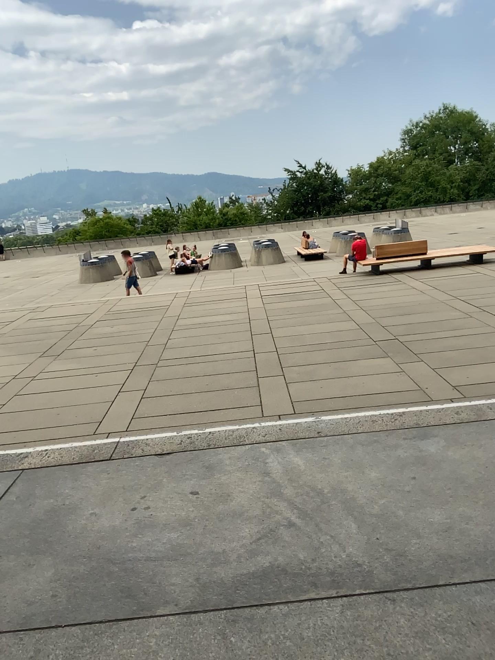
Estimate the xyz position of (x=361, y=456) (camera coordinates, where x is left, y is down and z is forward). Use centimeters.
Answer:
(-62, 71, 304)

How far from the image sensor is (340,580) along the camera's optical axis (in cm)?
207

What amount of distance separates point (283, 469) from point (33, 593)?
53.3 inches

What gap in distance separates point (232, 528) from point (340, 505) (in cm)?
52

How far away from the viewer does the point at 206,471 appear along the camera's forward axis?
10.0ft

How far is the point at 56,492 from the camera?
2.97 meters

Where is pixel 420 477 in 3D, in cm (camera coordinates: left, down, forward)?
(-86, 75, 276)

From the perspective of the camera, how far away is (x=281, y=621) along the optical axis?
1896 millimetres

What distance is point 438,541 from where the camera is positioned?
2234mm

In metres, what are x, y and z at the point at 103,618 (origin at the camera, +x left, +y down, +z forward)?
(0.53, 1.06, 2.00)

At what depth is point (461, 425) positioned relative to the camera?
337cm

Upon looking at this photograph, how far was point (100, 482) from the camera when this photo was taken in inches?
120

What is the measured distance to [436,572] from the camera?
6.74 feet

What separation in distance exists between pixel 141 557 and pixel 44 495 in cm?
90

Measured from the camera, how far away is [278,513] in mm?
2568
